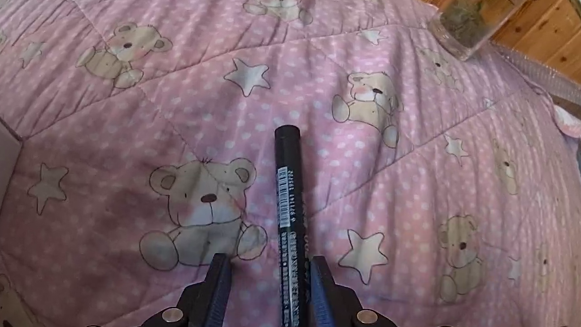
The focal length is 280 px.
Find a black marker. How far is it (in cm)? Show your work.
Position in the image: (291, 263)
Opposite edges: (279, 265), (308, 264)
Size in the image = √((308 - 279)² + (265 - 264)²) = 29 px
Actual size ≈ 1.3 cm
Depth = focal length · actual size / size in the image = 280 · 1.3 / 29 = 12.6 cm
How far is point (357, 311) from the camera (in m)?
0.08
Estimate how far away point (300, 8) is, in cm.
19.8
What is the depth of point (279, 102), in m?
0.16
